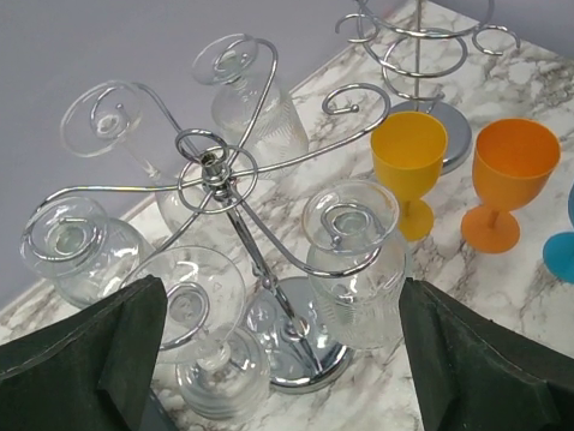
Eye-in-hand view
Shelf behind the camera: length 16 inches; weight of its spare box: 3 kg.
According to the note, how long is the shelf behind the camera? The shelf behind the camera is 16 inches long.
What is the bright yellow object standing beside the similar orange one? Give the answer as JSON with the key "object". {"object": "goblet"}
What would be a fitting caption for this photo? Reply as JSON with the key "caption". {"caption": "Clear glasses hanging from a curly chrome rack on a marbled surface, with colourful goblets nearby"}
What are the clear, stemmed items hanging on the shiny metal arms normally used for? Drinking wine
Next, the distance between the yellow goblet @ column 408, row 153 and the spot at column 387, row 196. 0.299 m
